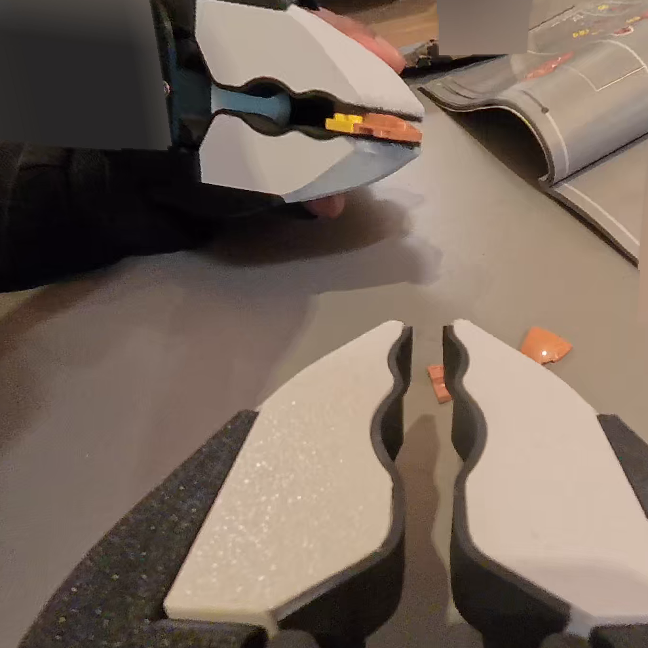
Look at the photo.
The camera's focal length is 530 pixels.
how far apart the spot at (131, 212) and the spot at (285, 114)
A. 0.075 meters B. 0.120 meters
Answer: B
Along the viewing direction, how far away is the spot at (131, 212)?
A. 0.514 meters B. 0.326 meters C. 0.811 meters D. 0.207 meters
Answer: B
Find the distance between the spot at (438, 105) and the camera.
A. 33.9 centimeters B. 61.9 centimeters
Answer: A
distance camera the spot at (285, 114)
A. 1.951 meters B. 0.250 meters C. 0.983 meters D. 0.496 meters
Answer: B
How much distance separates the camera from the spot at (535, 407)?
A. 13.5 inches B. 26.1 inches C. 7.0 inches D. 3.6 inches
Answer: D
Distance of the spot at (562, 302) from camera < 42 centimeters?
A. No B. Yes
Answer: B
